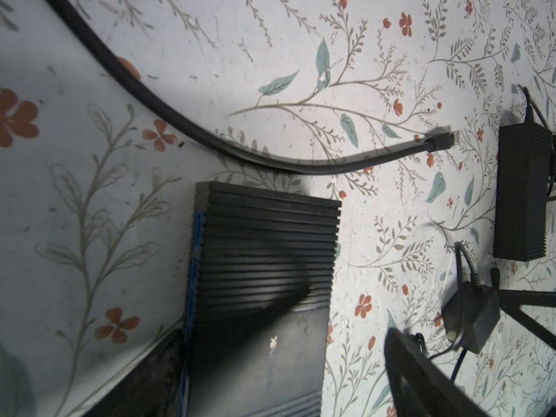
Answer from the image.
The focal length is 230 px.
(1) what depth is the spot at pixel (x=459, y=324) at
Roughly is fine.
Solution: It's about 200 millimetres away.
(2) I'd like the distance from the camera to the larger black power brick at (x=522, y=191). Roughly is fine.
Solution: Looks like 243 millimetres.
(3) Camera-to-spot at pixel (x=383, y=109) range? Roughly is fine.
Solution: Looks like 169 millimetres.
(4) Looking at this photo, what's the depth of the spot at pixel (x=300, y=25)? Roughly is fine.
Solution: Roughly 133 millimetres from the viewpoint.
